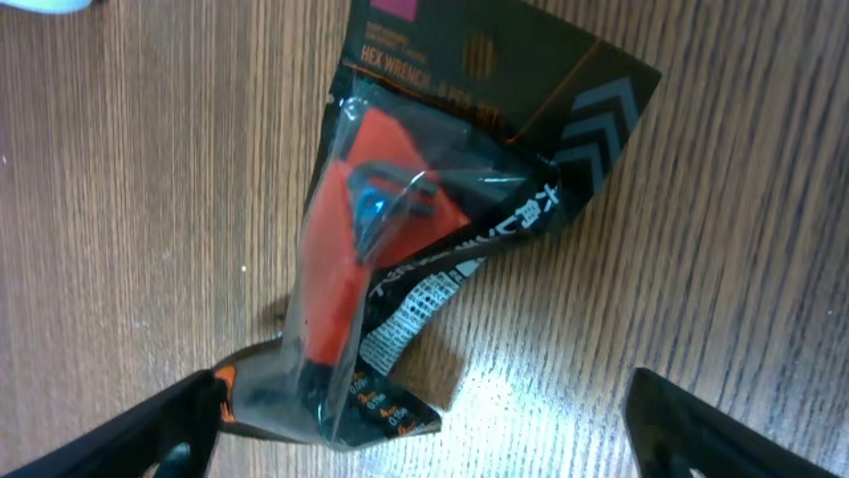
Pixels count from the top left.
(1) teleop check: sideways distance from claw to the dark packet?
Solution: right: 1.5 centimetres
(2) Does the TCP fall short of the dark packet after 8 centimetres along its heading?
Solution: nope
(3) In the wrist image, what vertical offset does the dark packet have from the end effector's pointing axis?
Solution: up: 5.5 centimetres
